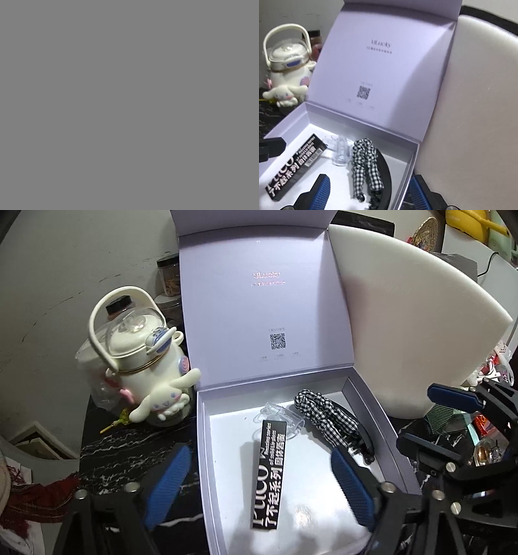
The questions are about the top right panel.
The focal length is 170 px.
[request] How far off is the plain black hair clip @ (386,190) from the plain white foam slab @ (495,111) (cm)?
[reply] 17.3 cm
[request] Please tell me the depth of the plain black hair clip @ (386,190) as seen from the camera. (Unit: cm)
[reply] 21.1 cm
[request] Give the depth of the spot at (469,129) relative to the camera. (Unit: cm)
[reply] 16.9 cm
